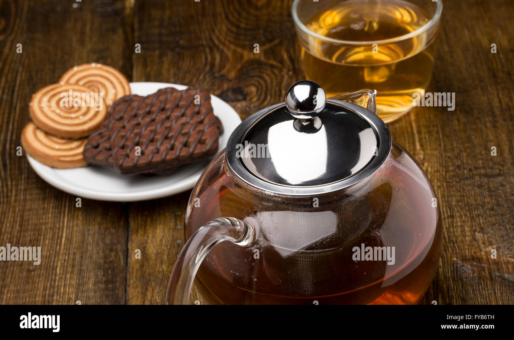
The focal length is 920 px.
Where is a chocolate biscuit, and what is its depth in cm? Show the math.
Pixel: (155, 132)
Opposite edges: (84, 150), (218, 118)
Size in the image = sqrt((218 - 84)^2 + (150 - 118)^2) = 138 px
Physical size ≈ 9.8 cm
Distance = focal length * physical size / size in the image = 920 * 9.8 / 138 = 65.3 cm
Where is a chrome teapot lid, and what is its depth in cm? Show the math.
Pixel: (307, 144)
Opposite edges: (225, 151), (390, 137)
Size in the image = sqrt((390 - 225)^2 + (151 - 137)^2) = 166 px
Physical size ≈ 8.7 cm
Distance = focal length * physical size / size in the image = 920 * 8.7 / 166 = 48.2 cm
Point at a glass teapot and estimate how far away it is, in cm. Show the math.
Pixel: (310, 210)
Opposite edges: (186, 235), (431, 187)
Size in the image = sqrt((431 - 186)^2 + (235 - 187)^2) = 250 px
Physical size ≈ 13.4 cm
Distance = focal length * physical size / size in the image = 920 * 13.4 / 250 = 49.3 cm
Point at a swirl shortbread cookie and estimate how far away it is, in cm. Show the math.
Pixel: (68, 110)
Opposite edges: (30, 107), (106, 113)
Size in the image = sqrt((106 - 30)^2 + (113 - 107)^2) = 76 px
Physical size ≈ 5.8 cm
Distance = focal length * physical size / size in the image = 920 * 5.8 / 76 = 70.2 cm
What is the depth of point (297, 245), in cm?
49.5
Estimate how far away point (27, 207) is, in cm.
65.6
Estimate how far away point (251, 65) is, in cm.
77.7
